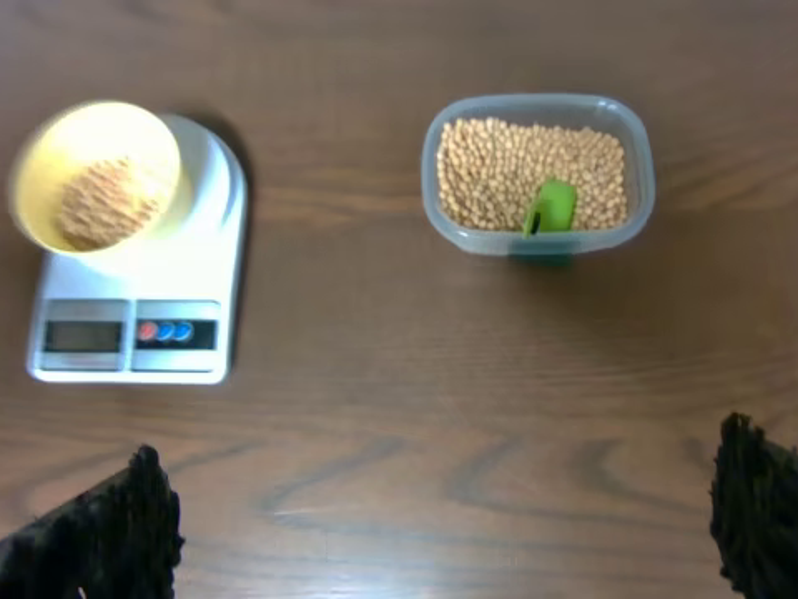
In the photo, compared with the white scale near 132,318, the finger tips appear lower.
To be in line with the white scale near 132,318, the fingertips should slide 23 cm left.
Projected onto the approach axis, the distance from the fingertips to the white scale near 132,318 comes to 30 cm.
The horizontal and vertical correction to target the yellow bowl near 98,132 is 25 cm left and 2 cm up.
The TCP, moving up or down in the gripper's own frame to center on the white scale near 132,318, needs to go 12 cm down.
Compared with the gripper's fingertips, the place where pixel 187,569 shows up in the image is lower.
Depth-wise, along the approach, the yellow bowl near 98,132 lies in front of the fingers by 35 cm.
